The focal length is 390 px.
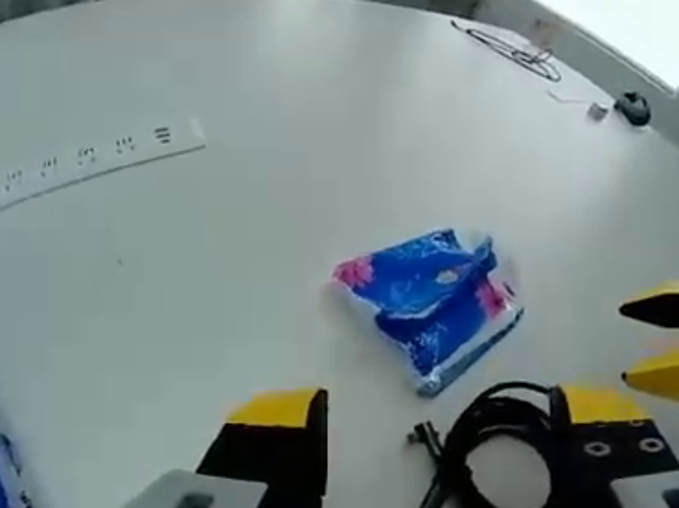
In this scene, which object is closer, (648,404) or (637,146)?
(648,404)

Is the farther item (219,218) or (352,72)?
(352,72)

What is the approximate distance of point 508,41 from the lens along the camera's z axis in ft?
3.94

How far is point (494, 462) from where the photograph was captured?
0.698ft

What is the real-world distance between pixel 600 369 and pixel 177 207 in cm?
39.1

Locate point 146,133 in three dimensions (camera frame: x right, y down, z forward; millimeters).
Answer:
(-204, -113, 349)

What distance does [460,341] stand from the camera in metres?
0.26

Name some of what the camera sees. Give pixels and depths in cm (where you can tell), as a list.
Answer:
- white round table [243, 94]: 43.9 cm
- mouse [633, 111]: 98.8 cm
- white power strip [70, 161]
- coiled black cable [495, 459]

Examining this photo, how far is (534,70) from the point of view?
3.264ft

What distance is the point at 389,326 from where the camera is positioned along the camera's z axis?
9.53 inches

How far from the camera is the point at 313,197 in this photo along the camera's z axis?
346 mm

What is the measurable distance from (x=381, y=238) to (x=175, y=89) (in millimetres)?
314

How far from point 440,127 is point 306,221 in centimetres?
28.8

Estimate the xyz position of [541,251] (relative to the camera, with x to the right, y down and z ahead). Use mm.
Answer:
(215, -1, 375)

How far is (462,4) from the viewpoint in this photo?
6.334 ft

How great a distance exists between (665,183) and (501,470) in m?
0.90

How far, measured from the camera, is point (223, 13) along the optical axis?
0.63 meters

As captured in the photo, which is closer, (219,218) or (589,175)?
(219,218)
